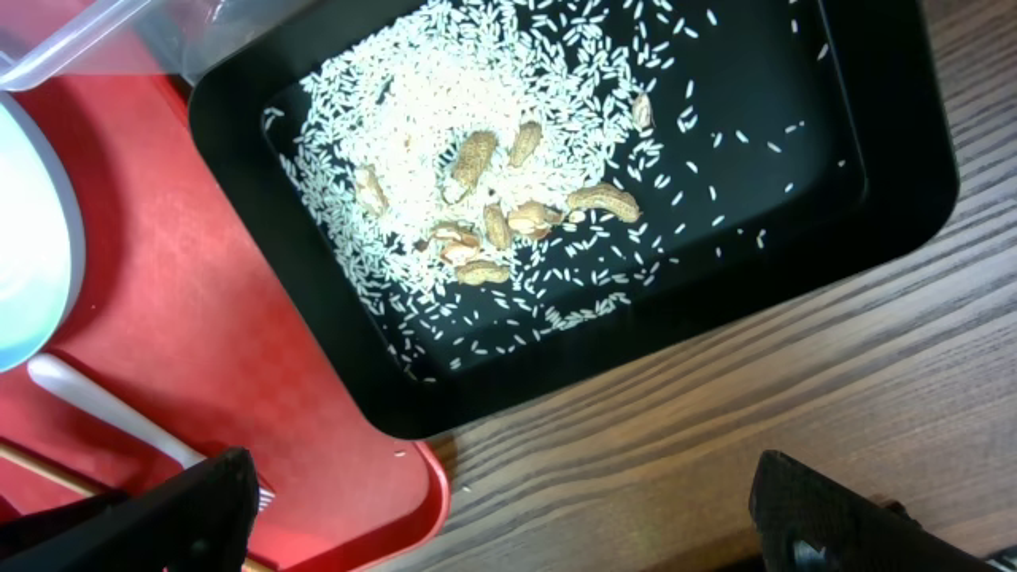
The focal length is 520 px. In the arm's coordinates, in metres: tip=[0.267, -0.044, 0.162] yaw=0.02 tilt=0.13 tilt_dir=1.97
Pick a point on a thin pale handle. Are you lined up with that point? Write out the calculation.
Thin pale handle: at (54, 375)
Where the gripper would land: (522, 253)
Error right in the picture ≈ -0.267 m
Error up in the picture ≈ -0.077 m
Picture right, in the arm's axes = (cos(yaw), sin(yaw)) = (cos(0.02), sin(0.02)) = (1.000, 0.020)
Picture up, in the arm's axes = (-sin(yaw), cos(yaw)) = (-0.020, 1.000)
Move = error right × picture right + error up × picture up = -0.267 × (1.000, 0.020) + (-0.077) × (-0.020, 1.000) = (-0.265, -0.082) m
Goal = tip + move = (0.267, -0.044) + (-0.265, -0.082) = (0.002, -0.126) m
Distance to move = √((-0.265)² + (-0.082)²) = 0.277 m
Lined up (within 0.02 m)? 0.277 ≥ 0.02, so no
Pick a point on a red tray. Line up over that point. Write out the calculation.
Red tray: at (185, 332)
Where the gripper would land: (522, 253)
Error right in the picture ≈ -0.187 m
Error up in the picture ≈ -0.050 m
Picture right, in the arm's axes = (cos(yaw), sin(yaw)) = (cos(0.02), sin(0.02)) = (1.000, 0.020)
Picture up, in the arm's axes = (-sin(yaw), cos(yaw)) = (-0.020, 1.000)
Move = error right × picture right + error up × picture up = -0.187 × (1.000, 0.020) + (-0.050) × (-0.020, 1.000) = (-0.186, -0.054) m
Goal = tip + move = (0.267, -0.044) + (-0.186, -0.054) = (0.081, -0.098) m
Distance to move = √((-0.186)² + (-0.054)²) = 0.194 m
Lined up before moving (within 0.02 m)? 0.194 ≥ 0.02, so no
